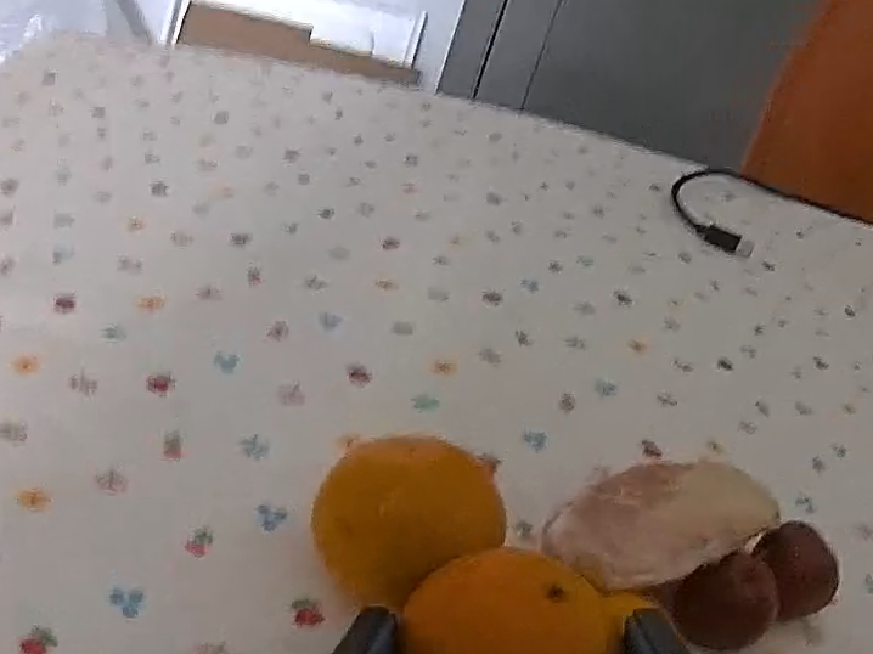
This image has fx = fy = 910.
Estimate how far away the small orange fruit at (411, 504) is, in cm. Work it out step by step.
Actual span ~ 3.8 cm
Endpoints: (323, 560), (479, 462)
Span in pixels = sqrt((479 - 323)**2 + (560 - 462)**2) = 184 px
Depth = focal length * actual span / span in pixels = 910 * 3.8 / 184 = 18.8 cm
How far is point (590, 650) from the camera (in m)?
0.139
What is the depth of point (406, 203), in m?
0.354
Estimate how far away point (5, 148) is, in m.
0.295
